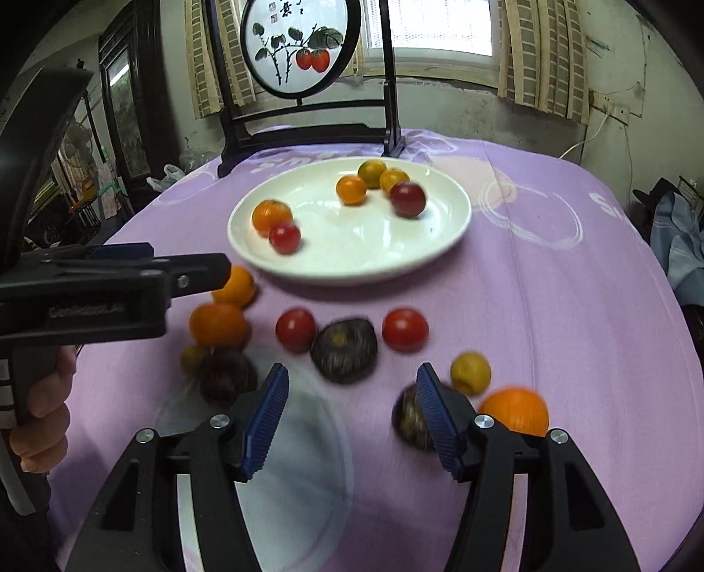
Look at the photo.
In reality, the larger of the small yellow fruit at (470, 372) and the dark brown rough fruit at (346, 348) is the dark brown rough fruit.
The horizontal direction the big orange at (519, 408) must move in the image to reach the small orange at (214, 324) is left.
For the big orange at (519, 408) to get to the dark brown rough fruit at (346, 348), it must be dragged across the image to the left.
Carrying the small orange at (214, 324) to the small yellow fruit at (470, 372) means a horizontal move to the right in the frame.
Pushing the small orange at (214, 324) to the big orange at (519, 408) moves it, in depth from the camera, closer
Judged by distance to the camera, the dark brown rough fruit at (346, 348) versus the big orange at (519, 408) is farther.
